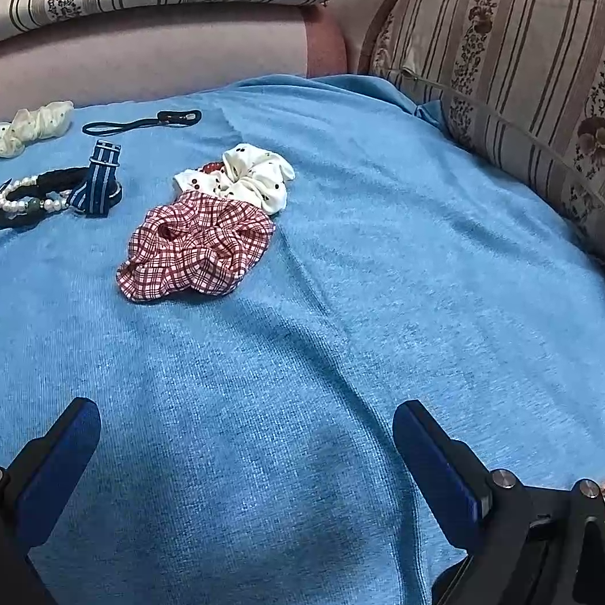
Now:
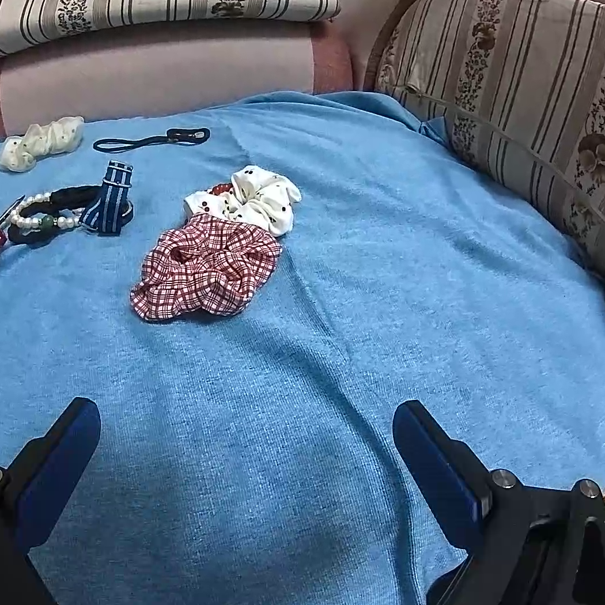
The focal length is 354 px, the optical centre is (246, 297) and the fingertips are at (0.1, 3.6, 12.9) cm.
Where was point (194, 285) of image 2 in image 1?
[183, 262]
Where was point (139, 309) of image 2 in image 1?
[126, 290]
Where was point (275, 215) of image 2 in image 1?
[267, 192]
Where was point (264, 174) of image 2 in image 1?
[256, 151]
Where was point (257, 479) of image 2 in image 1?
[251, 469]
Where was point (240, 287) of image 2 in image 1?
[231, 265]
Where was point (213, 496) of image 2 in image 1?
[203, 488]
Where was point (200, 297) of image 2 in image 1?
[189, 275]
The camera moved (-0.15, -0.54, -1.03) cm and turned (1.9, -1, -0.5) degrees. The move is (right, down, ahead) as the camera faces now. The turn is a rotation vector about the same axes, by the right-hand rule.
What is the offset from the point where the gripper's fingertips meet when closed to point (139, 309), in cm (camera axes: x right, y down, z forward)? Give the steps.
In image 1: (126, 290)
Lens distortion: small
Corrected for the turn = (126, 290) rotated by (-1.9, 1, 0.5) degrees = (133, 301)
Disparity in y = 301 - 309 = -8 px, too small to triangulate
Depth ≈ 20.8 cm
Right of the camera ≈ -6.5 cm
Down from the camera ≈ 0.7 cm
Offset = (right, down, depth) - fingertips = (-6.5, 0.7, 20.8) - (0.1, 3.6, 12.9) = (-6.6, -2.9, 7.9) cm
Between the fingers? no
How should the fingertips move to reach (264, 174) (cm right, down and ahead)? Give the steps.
In image 1: (256, 151)
Lens distortion: small
Corrected for the turn = (256, 151) rotated by (-1.9, 1, 0.5) degrees = (263, 165)
Disparity in y = 165 - 174 = -9 px, too small to triangulate
Depth ≈ 28.3 cm
Right of the camera ≈ 1.4 cm
Down from the camera ≈ -10.3 cm
Offset = (right, down, depth) - fingertips = (1.4, -10.3, 28.3) - (0.1, 3.6, 12.9) = (1.3, -13.9, 15.4) cm
Between the fingers? no
